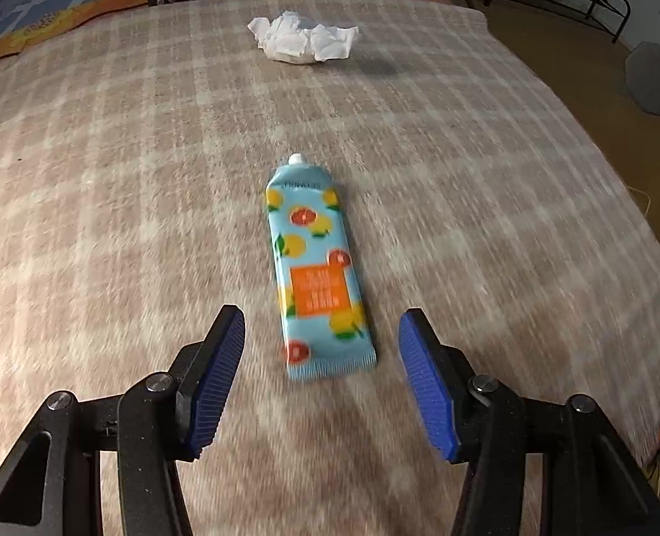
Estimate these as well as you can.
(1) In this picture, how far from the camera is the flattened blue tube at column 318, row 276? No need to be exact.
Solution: 155 mm
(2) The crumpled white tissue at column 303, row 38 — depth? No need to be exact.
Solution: 207 mm
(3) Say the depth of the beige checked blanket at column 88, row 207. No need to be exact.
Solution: 159 mm
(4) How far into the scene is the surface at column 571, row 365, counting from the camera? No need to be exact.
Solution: 163 mm
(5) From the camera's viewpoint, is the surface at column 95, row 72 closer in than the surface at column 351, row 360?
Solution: no
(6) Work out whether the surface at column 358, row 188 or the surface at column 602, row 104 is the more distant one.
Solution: the surface at column 602, row 104
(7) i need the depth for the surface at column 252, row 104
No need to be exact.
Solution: 207 mm
